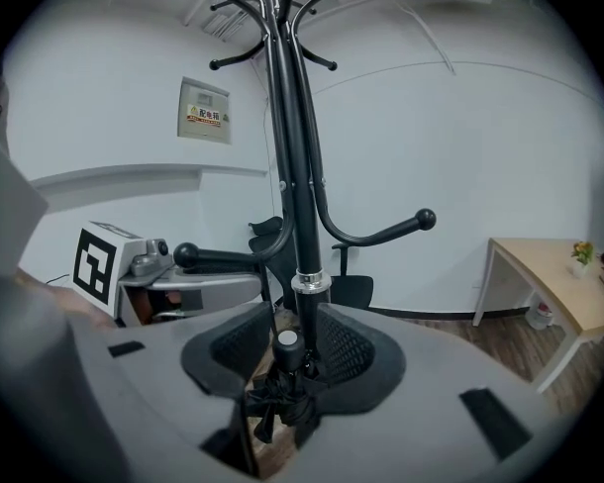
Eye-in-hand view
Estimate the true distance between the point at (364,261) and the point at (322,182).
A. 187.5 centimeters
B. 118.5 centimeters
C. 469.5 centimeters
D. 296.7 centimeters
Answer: B.
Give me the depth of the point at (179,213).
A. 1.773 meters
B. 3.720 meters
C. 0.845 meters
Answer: C.
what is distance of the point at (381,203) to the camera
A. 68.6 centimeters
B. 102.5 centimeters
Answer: B.
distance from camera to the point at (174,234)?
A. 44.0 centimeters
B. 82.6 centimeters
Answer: B.
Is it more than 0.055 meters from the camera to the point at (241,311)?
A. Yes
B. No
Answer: A.
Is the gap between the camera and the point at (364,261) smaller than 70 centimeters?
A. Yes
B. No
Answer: B.
